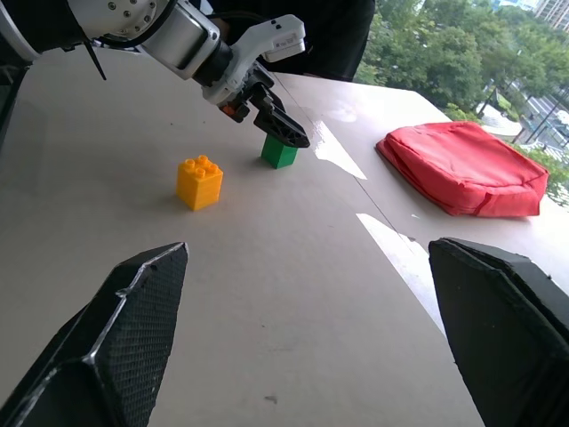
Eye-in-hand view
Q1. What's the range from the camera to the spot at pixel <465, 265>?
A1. 80 millimeters

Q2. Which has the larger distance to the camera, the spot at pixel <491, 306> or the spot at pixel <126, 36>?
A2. the spot at pixel <126, 36>

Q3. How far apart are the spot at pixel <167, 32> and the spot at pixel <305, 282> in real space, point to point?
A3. 248 millimeters

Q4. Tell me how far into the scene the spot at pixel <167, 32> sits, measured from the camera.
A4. 298 millimeters

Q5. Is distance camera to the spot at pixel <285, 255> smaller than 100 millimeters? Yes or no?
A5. no

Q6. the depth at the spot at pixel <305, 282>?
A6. 311 millimeters

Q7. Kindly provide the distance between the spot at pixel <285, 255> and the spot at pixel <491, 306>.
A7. 262 millimeters

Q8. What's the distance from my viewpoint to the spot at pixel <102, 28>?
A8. 270 millimeters

